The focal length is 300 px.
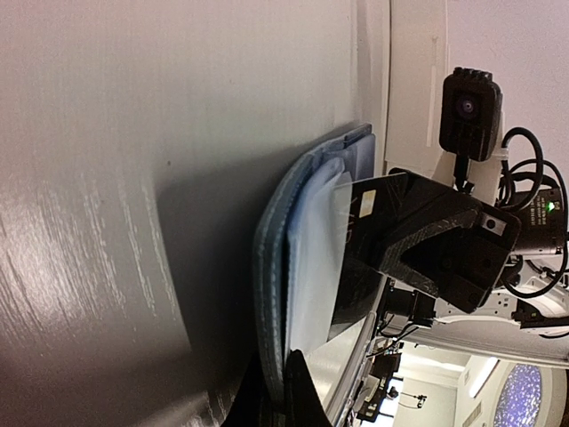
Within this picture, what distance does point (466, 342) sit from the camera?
2.561ft

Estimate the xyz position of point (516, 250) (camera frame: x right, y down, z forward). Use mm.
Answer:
(196, 34, 193)

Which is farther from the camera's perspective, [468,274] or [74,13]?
[468,274]

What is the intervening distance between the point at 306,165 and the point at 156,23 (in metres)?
0.062

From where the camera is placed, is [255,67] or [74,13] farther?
[255,67]

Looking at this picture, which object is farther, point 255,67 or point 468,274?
point 468,274

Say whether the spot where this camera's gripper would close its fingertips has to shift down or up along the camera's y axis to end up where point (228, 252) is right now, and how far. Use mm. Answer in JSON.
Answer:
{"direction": "up", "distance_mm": 42}

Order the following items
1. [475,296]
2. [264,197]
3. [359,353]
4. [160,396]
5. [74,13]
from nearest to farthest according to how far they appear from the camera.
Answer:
[74,13] → [160,396] → [264,197] → [475,296] → [359,353]

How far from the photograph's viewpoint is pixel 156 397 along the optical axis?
0.055 metres

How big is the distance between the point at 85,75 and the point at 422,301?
28.01 inches

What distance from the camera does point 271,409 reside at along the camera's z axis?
7.2 cm

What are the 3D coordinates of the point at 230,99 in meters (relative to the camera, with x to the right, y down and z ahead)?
(-0.010, -0.024, 0.062)

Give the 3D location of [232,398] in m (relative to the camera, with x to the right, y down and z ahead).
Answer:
(-0.015, 0.064, 0.087)

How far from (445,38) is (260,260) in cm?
30.4

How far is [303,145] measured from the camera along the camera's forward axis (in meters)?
0.102

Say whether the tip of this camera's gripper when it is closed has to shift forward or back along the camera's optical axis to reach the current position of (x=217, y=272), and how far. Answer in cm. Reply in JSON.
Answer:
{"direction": "back", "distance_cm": 2.3}

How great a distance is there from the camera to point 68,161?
0.033 meters

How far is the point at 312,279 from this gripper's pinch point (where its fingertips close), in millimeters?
32

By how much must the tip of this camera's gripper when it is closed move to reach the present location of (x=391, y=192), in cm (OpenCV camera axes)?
(5.4, -6.0, 4.1)

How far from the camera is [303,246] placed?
0.082 meters

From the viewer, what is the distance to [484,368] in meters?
3.651

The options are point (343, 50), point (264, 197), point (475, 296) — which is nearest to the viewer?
point (264, 197)

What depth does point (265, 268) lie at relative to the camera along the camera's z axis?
0.218 feet

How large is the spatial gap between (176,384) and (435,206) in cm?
14.6

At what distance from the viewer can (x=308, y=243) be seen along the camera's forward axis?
8.6cm

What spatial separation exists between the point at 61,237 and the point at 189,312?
0.117 feet

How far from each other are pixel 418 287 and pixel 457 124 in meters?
0.101
